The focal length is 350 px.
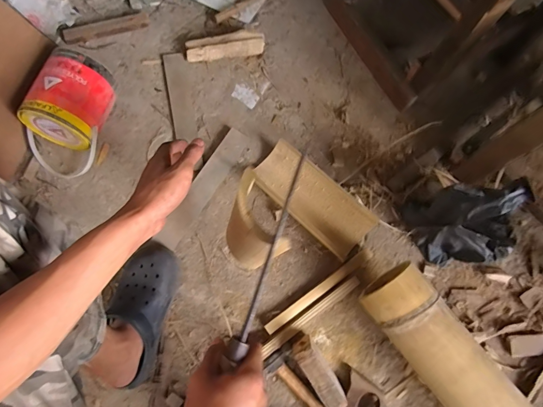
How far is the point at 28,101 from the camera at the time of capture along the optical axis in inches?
25.60

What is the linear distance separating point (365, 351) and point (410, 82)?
616mm

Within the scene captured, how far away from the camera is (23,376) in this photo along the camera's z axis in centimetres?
30.9

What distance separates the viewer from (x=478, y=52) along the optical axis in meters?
0.959

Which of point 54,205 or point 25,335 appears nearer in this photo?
point 25,335

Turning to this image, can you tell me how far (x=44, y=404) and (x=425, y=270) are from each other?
0.718m

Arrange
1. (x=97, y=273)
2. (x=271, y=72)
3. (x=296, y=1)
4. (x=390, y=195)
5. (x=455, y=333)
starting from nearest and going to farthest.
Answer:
(x=97, y=273), (x=455, y=333), (x=390, y=195), (x=271, y=72), (x=296, y=1)

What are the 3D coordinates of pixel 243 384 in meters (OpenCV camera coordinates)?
(-0.028, 0.178, 0.349)

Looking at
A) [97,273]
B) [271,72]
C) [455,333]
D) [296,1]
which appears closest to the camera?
[97,273]

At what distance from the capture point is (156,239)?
73.5 cm

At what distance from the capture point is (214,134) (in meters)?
0.844

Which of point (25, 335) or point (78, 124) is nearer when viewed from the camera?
point (25, 335)

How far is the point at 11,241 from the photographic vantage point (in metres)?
0.348

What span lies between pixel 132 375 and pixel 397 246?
603 mm

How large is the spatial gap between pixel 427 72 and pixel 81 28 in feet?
2.797

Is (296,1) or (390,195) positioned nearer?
(390,195)

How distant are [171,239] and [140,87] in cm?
40.2

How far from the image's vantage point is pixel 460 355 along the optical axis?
2.029 feet

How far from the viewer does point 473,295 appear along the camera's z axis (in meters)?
0.793

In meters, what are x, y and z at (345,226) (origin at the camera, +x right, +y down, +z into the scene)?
(0.161, 0.050, 0.791)

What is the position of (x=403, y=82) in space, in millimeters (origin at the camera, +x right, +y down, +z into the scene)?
(317, -292, 882)

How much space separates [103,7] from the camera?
0.936 metres

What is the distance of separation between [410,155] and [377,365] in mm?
484
